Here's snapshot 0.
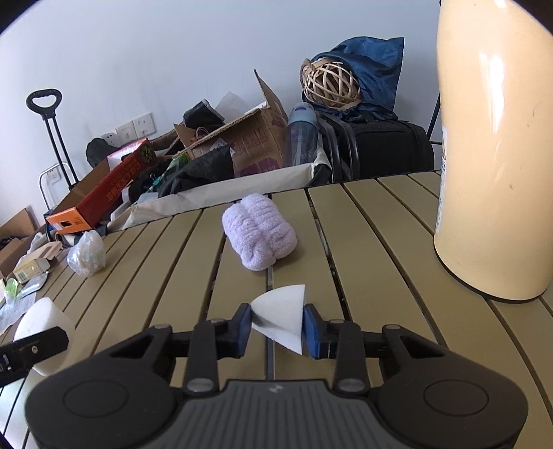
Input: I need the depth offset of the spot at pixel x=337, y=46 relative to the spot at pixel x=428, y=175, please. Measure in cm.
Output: 25.5 cm.
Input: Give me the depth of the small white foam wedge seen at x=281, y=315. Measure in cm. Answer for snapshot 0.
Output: 13.2 cm.
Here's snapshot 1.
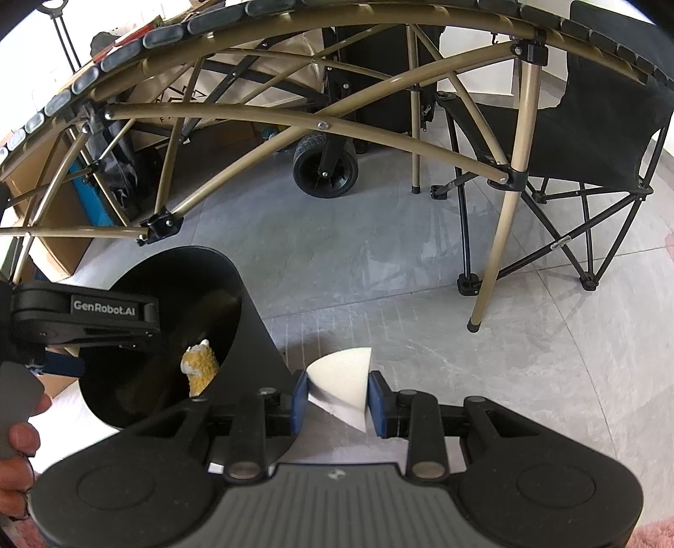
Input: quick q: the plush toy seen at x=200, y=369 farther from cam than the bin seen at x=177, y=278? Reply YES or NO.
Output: YES.
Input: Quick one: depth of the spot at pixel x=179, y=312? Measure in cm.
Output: 40.5 cm.
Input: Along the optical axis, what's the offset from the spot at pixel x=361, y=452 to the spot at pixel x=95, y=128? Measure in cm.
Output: 10.7 cm.
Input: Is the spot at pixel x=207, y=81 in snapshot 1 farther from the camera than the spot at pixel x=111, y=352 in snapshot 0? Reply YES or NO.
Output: YES.
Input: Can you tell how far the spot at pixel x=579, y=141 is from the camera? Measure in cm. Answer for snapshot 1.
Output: 40.5 cm.
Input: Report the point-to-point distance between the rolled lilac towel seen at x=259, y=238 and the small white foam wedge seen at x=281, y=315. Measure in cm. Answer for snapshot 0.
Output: 10.0 cm.
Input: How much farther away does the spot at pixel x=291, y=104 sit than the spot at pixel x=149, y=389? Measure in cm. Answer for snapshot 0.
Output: 77.6 cm.
